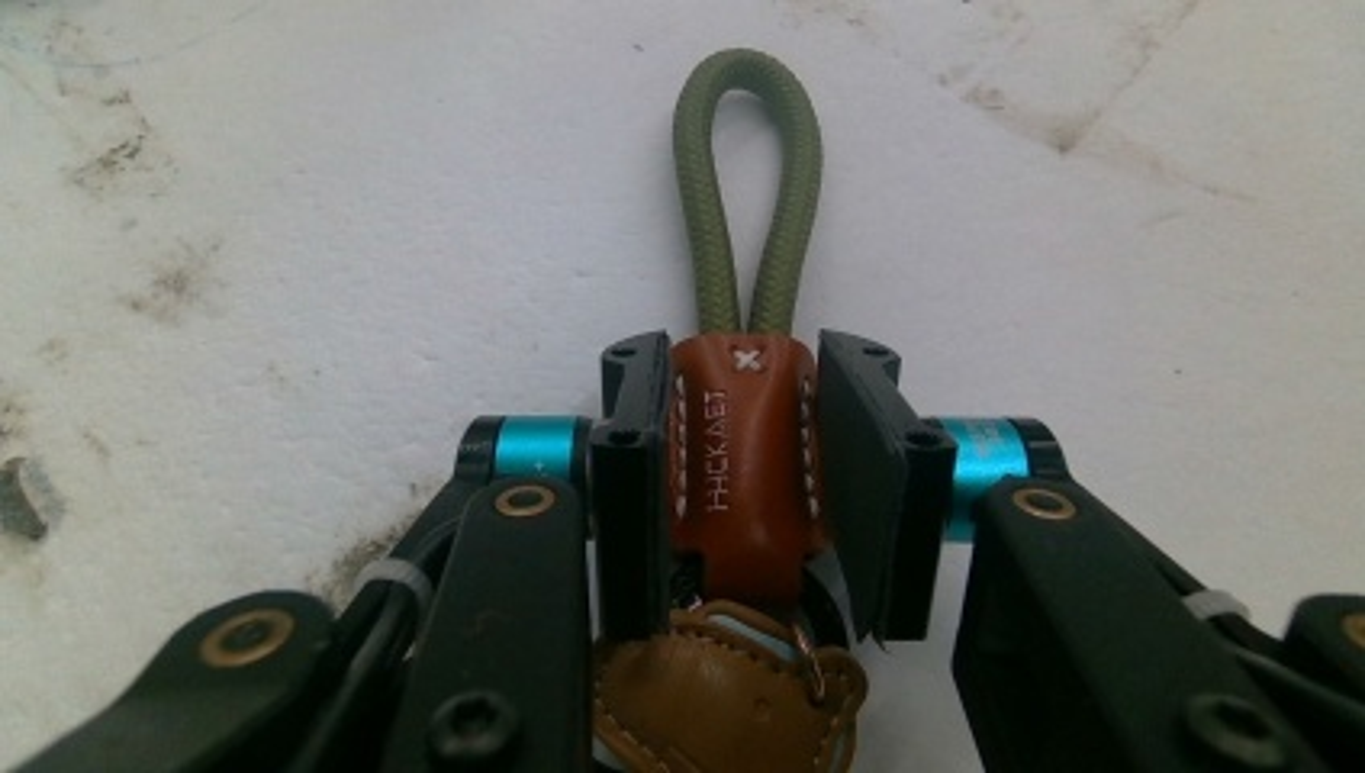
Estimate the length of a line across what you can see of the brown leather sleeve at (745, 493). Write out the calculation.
Actual size: about 3.5 cm
Endpoints: (745, 336), (745, 603)
Size in pixels = 603 - 336 = 267 px
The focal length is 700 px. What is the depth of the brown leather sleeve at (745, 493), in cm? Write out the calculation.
Distance = focal length * actual size / size in pixels = 700 * 3.5 / 267 = 9.2 cm
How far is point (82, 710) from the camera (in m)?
0.10
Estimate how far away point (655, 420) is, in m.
0.08
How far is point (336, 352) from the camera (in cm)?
12.0
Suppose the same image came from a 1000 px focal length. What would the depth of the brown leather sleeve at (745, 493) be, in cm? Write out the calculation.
Distance = focal length * actual size / size in pixels = 1000 * 3.5 / 267 = 13.1 cm
